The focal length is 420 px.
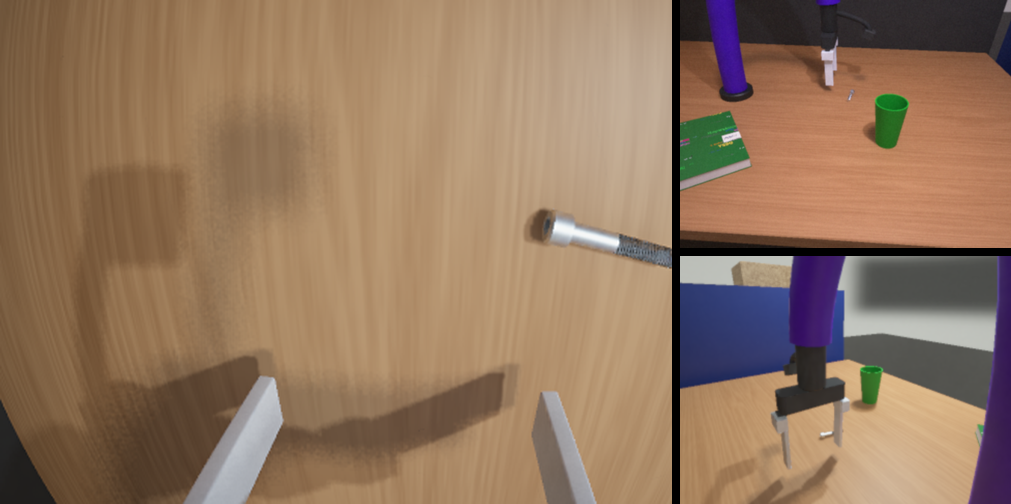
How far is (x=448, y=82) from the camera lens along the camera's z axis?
13.3 cm

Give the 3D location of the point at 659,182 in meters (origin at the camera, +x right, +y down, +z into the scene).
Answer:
(0.117, -0.027, 0.122)

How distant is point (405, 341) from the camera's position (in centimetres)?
16.5

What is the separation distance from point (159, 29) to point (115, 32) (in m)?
0.027

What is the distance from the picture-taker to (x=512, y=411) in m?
0.163

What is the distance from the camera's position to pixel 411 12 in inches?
5.10

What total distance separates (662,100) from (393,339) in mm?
140

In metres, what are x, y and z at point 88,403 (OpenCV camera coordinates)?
(-0.164, 0.092, 0.232)

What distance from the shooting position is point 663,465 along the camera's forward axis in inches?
6.03

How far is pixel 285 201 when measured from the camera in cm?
16.0

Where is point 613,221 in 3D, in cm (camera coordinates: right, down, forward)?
(10.0, -1.2, 13.1)

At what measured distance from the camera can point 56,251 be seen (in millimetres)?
201

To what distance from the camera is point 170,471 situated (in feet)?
0.756

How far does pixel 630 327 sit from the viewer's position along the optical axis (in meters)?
0.140

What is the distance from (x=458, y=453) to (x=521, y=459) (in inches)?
1.23
